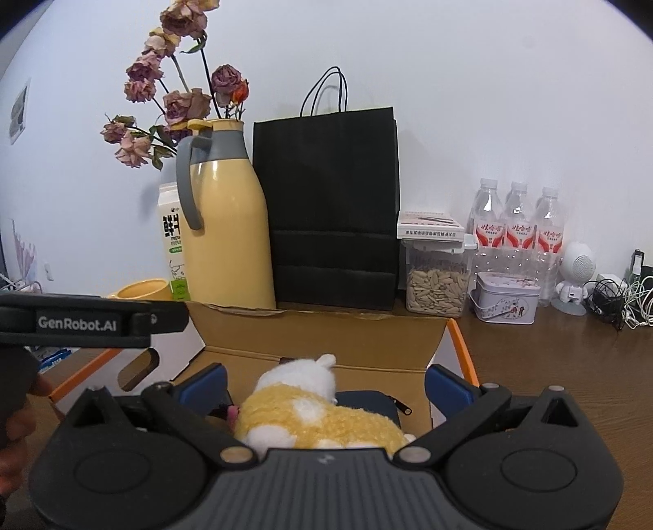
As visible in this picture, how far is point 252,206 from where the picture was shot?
0.404 m

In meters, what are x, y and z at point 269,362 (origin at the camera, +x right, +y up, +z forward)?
(-0.069, -0.082, 0.356)

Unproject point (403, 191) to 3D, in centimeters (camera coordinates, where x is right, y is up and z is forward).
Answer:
(14.5, 19.4, 53.7)

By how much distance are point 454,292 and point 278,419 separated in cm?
37.4

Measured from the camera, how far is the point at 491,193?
458 millimetres

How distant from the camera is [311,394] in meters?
0.173

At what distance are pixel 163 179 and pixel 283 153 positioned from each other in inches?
16.31

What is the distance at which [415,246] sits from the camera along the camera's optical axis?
42.7cm

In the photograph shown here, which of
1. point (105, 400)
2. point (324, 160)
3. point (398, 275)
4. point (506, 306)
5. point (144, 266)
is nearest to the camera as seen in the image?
point (105, 400)

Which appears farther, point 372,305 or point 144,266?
point 144,266

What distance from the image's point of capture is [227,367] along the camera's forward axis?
1.135 feet

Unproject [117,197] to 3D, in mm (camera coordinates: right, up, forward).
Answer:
(-650, 301, 745)

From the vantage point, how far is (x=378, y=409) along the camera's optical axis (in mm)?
239

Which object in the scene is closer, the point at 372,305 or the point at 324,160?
the point at 324,160

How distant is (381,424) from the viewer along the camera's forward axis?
151 millimetres

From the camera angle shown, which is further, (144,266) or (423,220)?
(144,266)

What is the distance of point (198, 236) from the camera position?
1.263 ft

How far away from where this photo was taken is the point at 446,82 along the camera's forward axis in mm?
431

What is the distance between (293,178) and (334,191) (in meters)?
0.077

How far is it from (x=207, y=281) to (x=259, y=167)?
229 millimetres

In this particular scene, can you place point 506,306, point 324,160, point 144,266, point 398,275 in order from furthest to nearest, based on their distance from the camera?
point 144,266 > point 398,275 > point 324,160 > point 506,306

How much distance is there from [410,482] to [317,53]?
0.673m

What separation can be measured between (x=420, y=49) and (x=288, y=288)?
0.534m
